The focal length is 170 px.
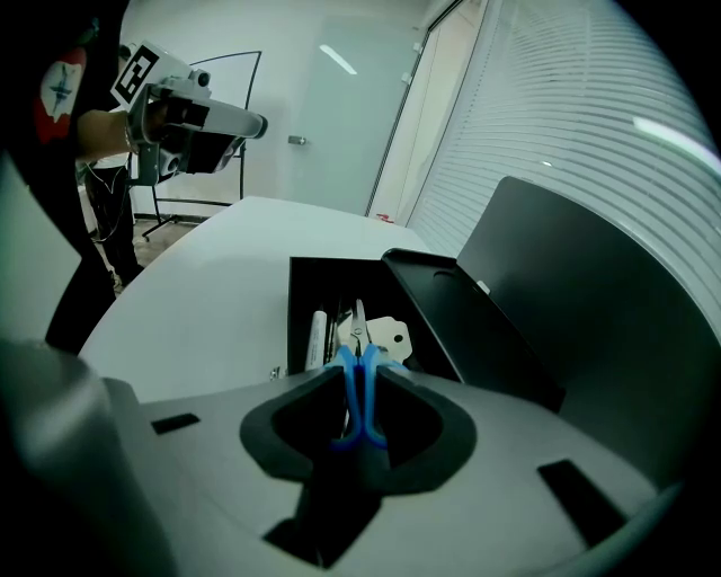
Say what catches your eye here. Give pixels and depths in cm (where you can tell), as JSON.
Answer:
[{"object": "box", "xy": [303, 281], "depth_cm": 19.3}, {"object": "white pen", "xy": [318, 339]}, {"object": "dark divider panel", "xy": [586, 293]}]

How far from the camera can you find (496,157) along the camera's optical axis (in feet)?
0.899

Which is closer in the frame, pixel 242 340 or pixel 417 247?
pixel 242 340

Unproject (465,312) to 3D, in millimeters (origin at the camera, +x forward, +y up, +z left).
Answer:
(171, -31, -119)

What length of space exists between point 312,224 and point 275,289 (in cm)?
24.7

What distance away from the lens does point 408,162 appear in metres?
1.392

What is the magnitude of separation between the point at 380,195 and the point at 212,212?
1.822 metres

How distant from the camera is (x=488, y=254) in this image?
27.5 cm

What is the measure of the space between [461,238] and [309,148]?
1.557 metres

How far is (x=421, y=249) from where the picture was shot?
48.3 cm

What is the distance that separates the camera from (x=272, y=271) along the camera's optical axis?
237 millimetres

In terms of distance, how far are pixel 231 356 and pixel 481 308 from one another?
0.929 feet

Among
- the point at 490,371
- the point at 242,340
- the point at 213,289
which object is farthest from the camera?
the point at 213,289

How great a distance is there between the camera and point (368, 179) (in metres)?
1.374

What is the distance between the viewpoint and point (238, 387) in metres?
0.115

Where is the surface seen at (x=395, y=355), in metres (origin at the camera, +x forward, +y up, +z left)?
(0.137, -0.060, -0.031)

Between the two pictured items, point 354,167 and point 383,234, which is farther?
point 354,167

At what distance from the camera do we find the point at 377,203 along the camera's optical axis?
1561 millimetres
